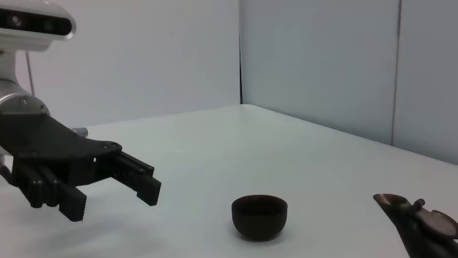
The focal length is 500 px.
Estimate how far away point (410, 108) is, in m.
0.679
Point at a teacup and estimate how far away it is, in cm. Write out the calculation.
Pixel: (260, 214)
Edges: (232, 218), (286, 218)
Span in pixels = 286 - 232 = 54 px
Real span ≈ 4.9 cm
Depth = focal length · real span / span in pixels = 500 · 4.9 / 54 = 45.4 cm
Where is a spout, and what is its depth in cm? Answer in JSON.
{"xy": [419, 233], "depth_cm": 29.1}
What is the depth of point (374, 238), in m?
0.447
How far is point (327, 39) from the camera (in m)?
0.783
